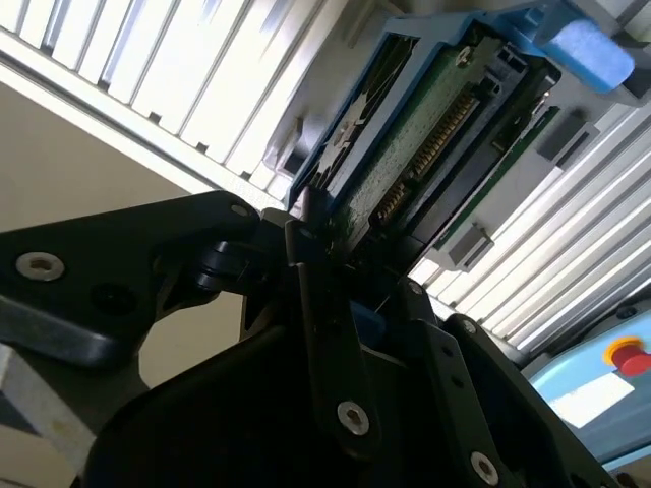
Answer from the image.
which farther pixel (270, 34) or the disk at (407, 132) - Pixel (270, 34).
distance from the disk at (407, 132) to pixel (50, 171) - 34 centimetres.
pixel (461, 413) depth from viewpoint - 8 centimetres.
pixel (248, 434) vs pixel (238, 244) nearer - Pixel (248, 434).
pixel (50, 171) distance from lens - 34 centimetres.
